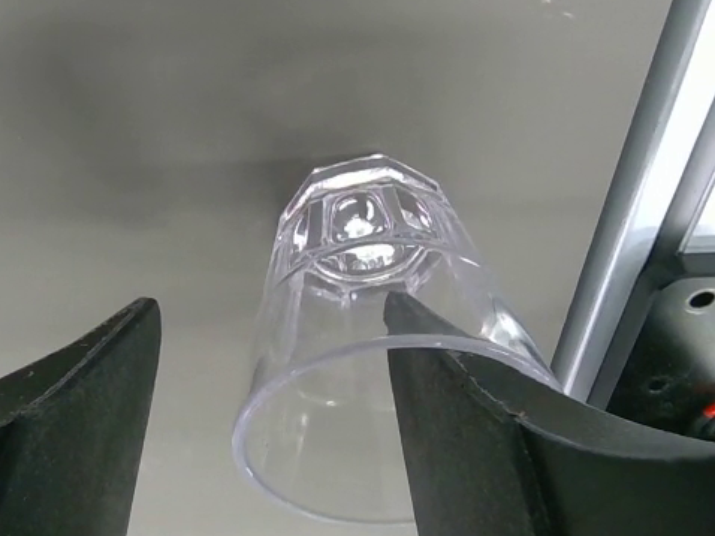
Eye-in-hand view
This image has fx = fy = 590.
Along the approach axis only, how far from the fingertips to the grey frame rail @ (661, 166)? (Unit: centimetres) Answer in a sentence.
In the gripper's forward direction, the gap from the tips to the grey frame rail @ (661, 166) measures 3.2 centimetres.
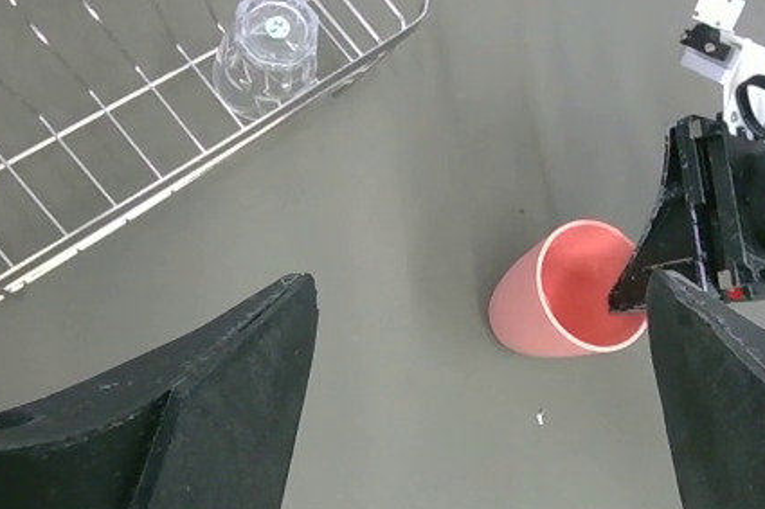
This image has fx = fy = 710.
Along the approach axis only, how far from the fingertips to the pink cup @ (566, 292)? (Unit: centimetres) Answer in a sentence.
In the gripper's forward direction, the gap from the tips to the pink cup @ (566, 292) measures 17.0 centimetres.
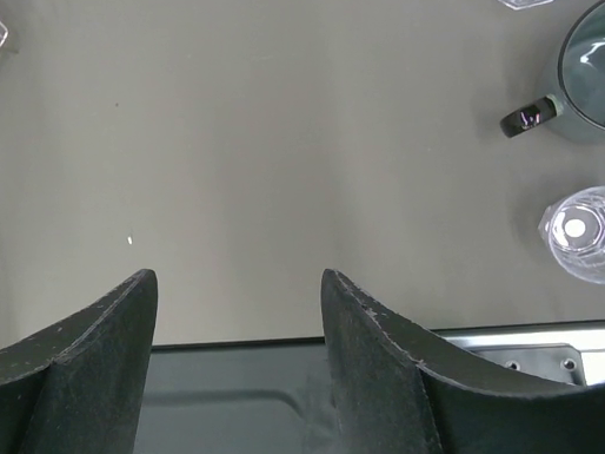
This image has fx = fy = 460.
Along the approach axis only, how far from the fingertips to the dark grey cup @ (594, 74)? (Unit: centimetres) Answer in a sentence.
In the gripper's forward direction, the gap from the tips to the dark grey cup @ (594, 74) measures 22.6 centimetres.
